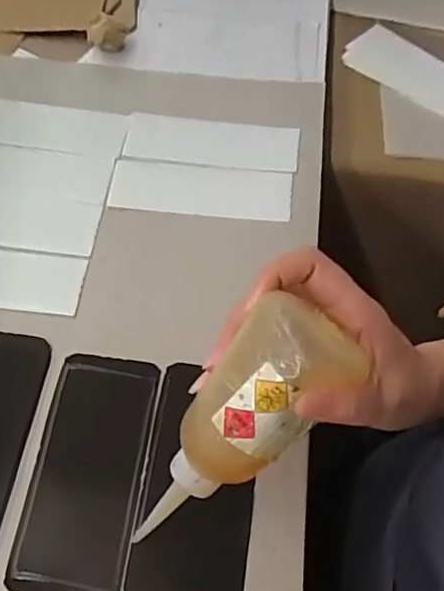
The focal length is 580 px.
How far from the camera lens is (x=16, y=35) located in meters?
0.574

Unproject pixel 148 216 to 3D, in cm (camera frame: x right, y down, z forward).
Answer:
(-6.1, -5.9, 47.5)

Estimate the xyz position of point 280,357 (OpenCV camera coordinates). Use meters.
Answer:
(0.026, 0.030, 0.270)

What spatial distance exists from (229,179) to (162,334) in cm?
16.2

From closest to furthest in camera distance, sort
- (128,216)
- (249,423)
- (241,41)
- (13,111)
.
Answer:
(249,423) < (128,216) < (13,111) < (241,41)

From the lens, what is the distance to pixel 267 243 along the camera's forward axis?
467 mm

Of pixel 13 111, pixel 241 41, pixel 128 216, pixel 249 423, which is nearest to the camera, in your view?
pixel 249 423

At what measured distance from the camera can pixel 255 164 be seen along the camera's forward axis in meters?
0.514

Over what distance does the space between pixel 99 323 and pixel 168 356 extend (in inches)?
2.24

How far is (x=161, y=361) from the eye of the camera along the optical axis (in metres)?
0.405

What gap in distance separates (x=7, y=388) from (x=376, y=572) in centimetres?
28.3

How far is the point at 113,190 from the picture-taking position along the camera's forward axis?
48.6 centimetres

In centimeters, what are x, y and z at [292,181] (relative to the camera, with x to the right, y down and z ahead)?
(5.6, -8.9, 50.7)

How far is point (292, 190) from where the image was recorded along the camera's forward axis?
50.4 centimetres

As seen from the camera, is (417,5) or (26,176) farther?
(417,5)

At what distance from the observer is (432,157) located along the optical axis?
55.6cm

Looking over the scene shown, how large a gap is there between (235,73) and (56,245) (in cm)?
24.5

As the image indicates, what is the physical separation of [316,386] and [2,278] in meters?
0.274

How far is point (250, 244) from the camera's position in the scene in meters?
0.464

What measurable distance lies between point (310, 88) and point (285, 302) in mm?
328

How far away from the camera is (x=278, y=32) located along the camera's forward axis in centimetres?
59.6

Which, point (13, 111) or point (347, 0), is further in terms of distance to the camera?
point (347, 0)
